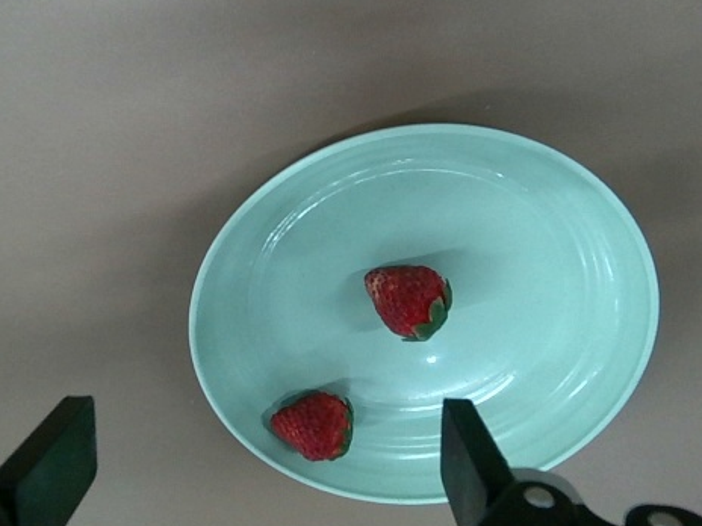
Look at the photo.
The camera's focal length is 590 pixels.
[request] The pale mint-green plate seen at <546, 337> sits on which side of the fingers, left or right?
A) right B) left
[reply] A) right
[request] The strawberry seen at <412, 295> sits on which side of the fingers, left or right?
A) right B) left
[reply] A) right
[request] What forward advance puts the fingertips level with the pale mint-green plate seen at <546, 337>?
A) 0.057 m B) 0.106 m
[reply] B) 0.106 m
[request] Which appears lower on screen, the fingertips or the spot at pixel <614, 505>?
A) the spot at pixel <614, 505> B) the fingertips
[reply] A) the spot at pixel <614, 505>
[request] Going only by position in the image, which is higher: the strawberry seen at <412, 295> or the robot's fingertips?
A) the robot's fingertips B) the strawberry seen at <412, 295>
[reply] B) the strawberry seen at <412, 295>
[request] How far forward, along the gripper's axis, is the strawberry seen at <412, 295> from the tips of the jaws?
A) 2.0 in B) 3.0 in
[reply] B) 3.0 in
